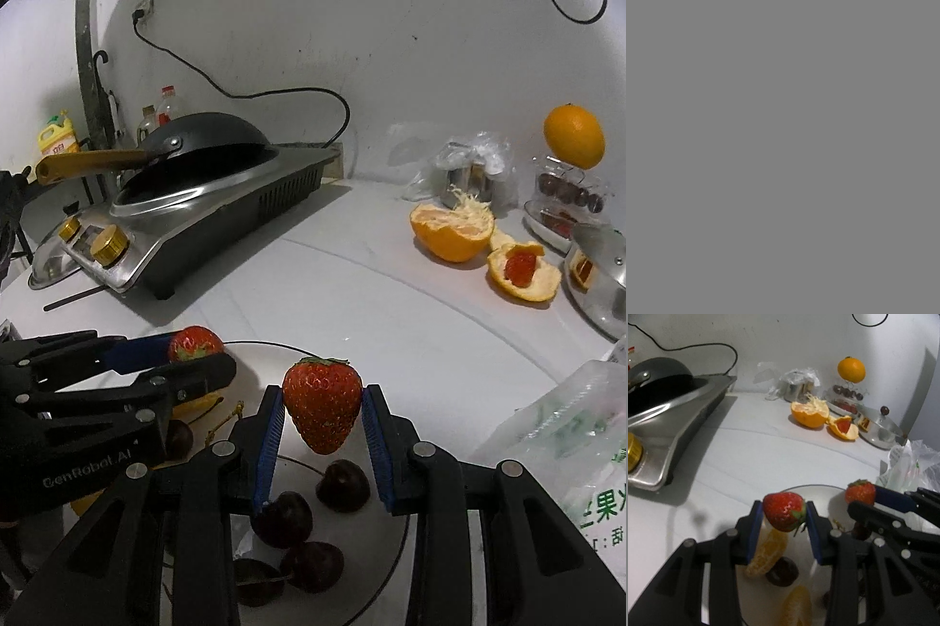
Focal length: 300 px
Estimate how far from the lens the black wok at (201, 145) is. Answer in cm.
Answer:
Approx. 37.5 cm.
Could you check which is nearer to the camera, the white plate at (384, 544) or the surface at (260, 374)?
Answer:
The white plate at (384, 544).
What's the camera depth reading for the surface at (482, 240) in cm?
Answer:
Approx. 25.7 cm.
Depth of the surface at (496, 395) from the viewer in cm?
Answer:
Approx. 17.3 cm.
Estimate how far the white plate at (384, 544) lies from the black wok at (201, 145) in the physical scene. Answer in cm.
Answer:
Approx. 49.3 cm.
